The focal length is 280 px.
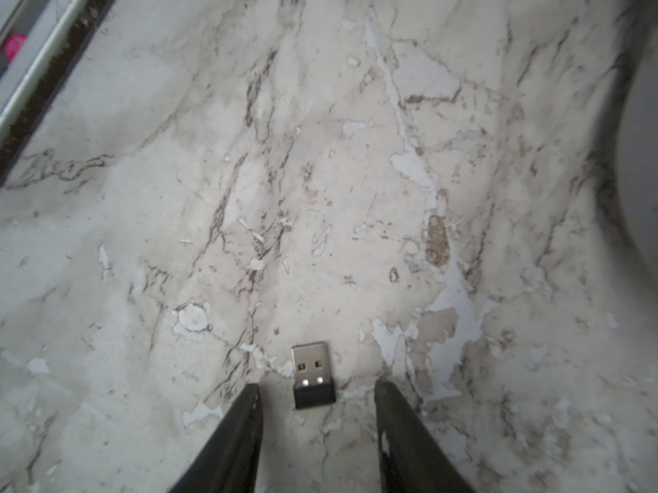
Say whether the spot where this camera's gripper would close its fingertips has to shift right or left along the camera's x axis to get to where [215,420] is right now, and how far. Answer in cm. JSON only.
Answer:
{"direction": "left", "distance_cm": 3.6}

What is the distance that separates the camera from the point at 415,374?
0.333ft

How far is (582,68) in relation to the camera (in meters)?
0.11

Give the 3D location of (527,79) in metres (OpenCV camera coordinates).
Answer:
(0.076, -0.060, 0.111)

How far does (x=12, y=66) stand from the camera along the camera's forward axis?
0.10 m

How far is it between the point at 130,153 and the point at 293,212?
0.216 feet

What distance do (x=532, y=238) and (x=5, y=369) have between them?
0.646ft

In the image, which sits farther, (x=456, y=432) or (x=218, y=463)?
(x=456, y=432)

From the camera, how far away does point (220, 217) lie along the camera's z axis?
101mm

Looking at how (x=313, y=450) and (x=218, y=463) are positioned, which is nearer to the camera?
(x=218, y=463)

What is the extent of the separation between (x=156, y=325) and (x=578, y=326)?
15.3 cm

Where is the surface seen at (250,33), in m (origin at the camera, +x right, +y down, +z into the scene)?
(-0.031, -0.078, 0.106)

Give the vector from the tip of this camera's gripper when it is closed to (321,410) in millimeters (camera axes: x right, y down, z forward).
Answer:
(2, 4, 3)

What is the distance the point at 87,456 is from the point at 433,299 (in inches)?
5.26

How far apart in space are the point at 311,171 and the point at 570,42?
0.367 feet

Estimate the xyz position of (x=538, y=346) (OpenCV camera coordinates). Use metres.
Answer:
(0.075, 0.034, 0.104)

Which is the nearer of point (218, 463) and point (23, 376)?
point (218, 463)

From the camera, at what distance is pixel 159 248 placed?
0.325 ft

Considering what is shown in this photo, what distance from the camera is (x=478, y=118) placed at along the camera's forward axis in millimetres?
109

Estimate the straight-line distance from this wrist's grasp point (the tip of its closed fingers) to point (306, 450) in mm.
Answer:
17

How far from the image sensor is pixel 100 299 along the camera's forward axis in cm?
9.6

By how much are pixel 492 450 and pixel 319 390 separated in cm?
6.4

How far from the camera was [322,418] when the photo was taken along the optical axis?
0.323ft

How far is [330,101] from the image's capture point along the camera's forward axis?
0.349ft

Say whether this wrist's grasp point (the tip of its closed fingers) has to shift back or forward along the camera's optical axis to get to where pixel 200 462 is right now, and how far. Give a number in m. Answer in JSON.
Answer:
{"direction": "back", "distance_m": 0.034}
